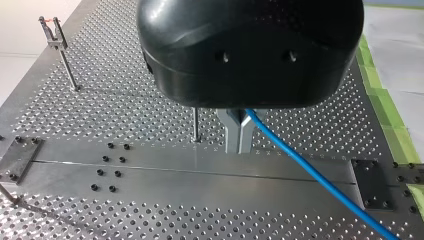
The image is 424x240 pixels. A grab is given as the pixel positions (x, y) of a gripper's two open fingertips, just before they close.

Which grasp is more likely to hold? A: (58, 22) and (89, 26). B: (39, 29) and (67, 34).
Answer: B

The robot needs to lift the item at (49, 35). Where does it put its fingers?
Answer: [[35, 31], [68, 35]]

